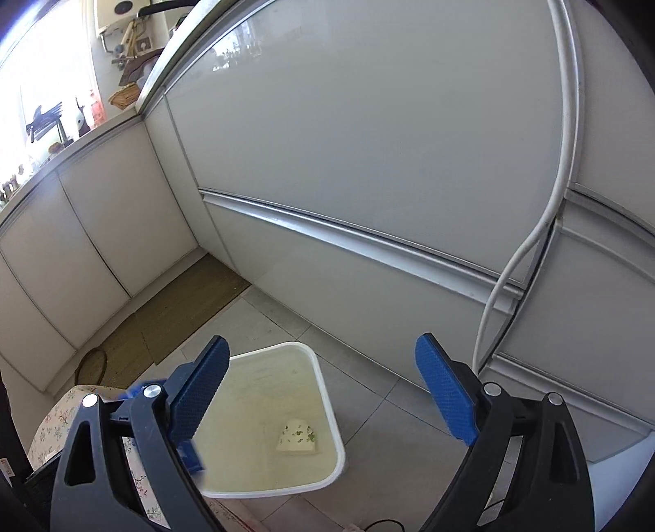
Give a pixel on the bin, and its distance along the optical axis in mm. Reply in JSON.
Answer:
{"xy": [273, 409], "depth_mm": 474}

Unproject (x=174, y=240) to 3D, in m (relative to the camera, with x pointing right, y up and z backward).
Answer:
(-0.640, 0.131, -0.950)

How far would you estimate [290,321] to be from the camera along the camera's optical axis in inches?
29.49

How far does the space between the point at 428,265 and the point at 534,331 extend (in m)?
0.145

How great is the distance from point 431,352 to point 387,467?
1.606ft

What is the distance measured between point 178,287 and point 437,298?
3.438ft

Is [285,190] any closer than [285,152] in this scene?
No

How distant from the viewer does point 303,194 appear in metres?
0.331

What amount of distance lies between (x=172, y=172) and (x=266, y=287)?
0.538 meters

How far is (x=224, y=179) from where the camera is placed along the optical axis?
0.465 m

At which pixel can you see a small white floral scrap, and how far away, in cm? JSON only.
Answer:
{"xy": [297, 440], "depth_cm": 43.3}

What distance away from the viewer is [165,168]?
754 millimetres

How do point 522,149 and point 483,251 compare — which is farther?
point 483,251

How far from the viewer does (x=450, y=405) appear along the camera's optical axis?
72 millimetres

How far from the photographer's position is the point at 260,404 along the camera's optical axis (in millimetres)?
454

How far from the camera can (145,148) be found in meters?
0.706

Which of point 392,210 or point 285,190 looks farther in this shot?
point 285,190

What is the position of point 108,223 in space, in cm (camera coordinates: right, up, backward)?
(-82.3, 18.1, -69.6)

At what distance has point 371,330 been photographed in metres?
0.431
